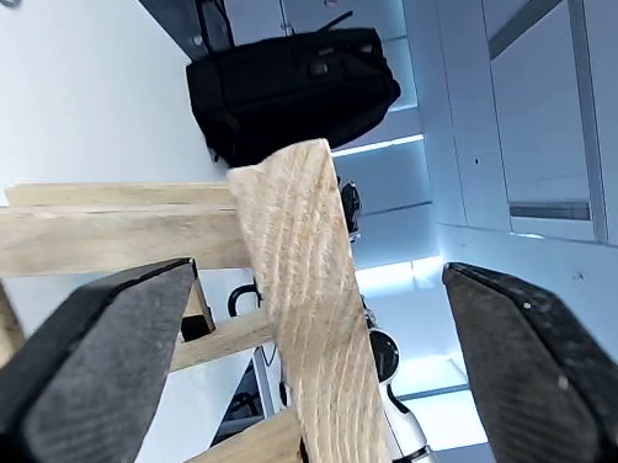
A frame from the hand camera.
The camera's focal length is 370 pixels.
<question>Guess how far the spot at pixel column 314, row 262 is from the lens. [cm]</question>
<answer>Roughly 11.0 cm.</answer>
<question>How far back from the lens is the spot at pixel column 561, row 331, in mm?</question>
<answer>Depth: 58 mm.</answer>
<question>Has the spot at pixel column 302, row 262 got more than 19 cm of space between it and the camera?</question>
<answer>No</answer>
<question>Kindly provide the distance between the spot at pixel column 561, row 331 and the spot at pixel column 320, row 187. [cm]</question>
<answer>About 7.0 cm.</answer>
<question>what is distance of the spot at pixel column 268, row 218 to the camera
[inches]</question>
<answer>Roughly 4.3 in from the viewpoint.</answer>
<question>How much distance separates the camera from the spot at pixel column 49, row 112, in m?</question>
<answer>0.369 m from the camera.</answer>
